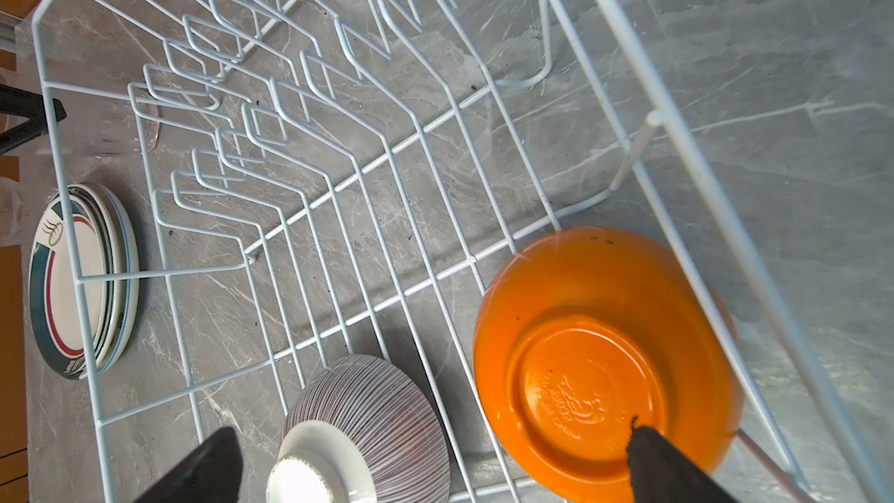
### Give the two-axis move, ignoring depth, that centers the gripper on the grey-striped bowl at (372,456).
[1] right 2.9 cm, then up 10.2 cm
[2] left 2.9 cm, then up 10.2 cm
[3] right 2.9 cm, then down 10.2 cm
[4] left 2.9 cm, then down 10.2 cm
4

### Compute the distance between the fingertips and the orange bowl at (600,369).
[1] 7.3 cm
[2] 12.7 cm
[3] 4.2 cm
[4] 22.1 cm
1

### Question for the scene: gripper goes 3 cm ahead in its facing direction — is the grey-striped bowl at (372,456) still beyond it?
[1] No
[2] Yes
2

